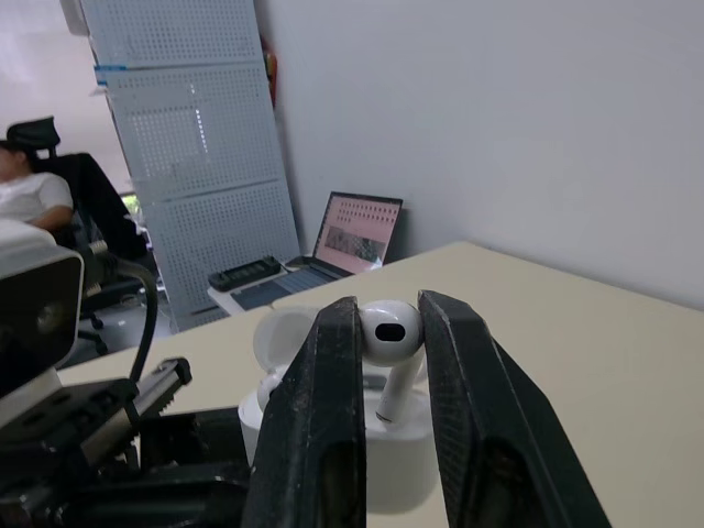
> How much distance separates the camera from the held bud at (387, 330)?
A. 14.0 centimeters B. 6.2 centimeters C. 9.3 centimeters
C
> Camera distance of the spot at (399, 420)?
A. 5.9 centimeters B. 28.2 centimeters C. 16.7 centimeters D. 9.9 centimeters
D
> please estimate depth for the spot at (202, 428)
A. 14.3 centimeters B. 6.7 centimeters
A
